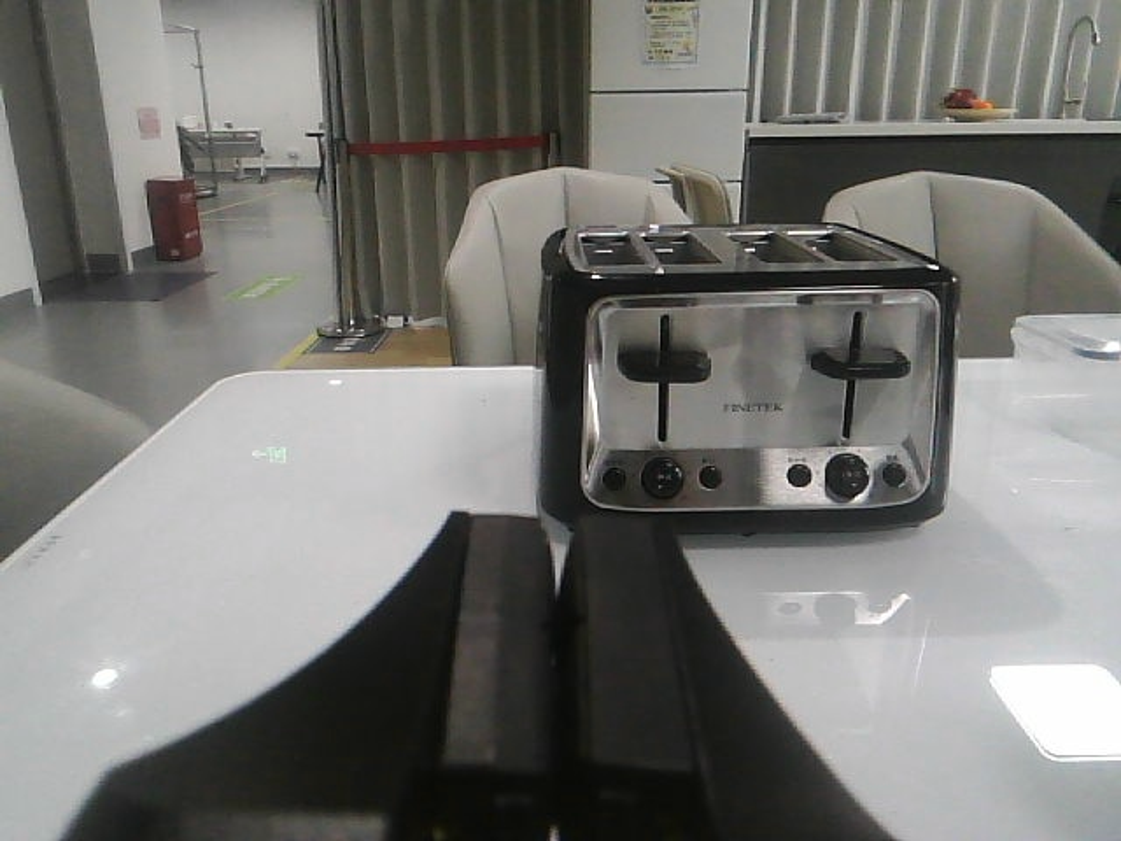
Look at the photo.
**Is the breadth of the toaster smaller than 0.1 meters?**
no

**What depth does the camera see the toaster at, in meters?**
0.523 meters

